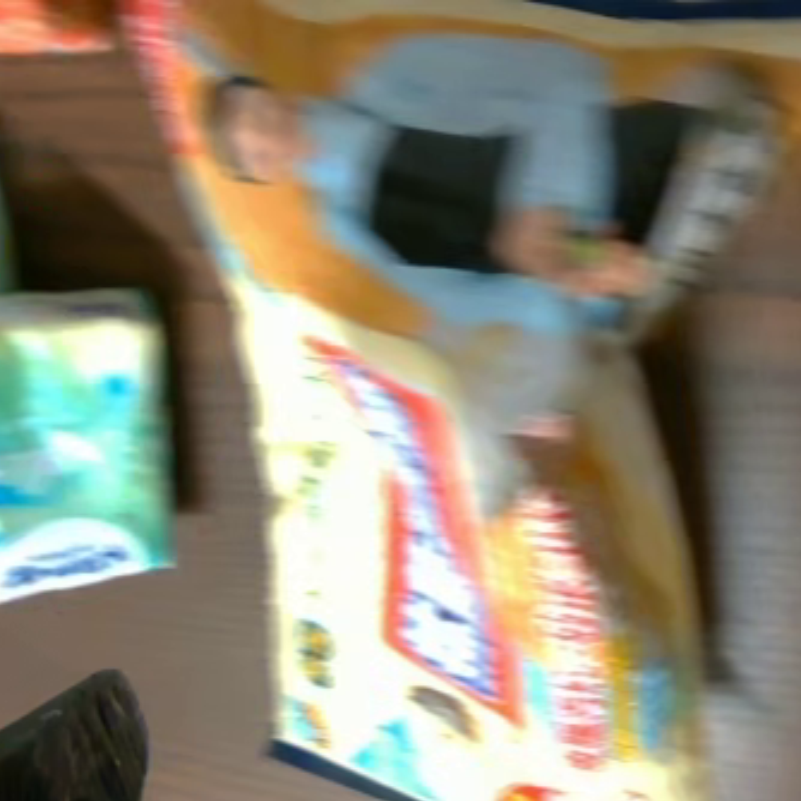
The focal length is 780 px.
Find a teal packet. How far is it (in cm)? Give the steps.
Location: (34, 423)
Endpoints: (26, 292), (52, 589)
Size in the image = sqrt((52 - 26)^2 + (589 - 292)^2) = 298 px
Physical size: about 7.3 cm
Distance from the camera = focal length * physical size / size in the image = 780 * 7.3 / 298 = 19.1 cm
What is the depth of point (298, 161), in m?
0.12
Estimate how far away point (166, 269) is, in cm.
19.6
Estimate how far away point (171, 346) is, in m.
0.21
